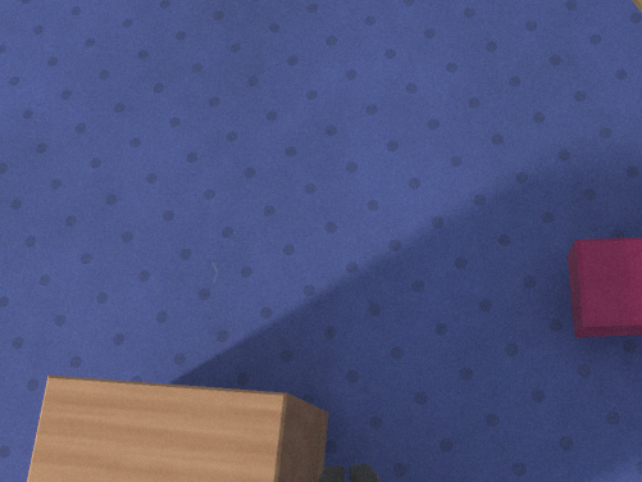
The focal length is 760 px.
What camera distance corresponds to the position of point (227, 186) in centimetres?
22.5

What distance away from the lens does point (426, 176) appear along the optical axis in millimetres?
215

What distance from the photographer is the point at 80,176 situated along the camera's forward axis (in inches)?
9.23

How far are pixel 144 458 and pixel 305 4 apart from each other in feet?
0.486

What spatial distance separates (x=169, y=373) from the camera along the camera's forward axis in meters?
0.211

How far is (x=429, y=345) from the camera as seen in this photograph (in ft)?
0.659

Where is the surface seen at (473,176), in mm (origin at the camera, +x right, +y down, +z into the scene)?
(43, -18, 213)

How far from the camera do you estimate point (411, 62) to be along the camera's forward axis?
0.743 feet

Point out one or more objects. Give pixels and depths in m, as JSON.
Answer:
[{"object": "cube", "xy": [167, 468], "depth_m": 0.152}]

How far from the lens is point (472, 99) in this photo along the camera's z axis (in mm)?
220

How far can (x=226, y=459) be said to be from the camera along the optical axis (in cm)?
15.0

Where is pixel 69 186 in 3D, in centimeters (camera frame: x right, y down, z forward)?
(-7.5, -1.6, 23.4)

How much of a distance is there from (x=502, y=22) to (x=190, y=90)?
9.7 cm
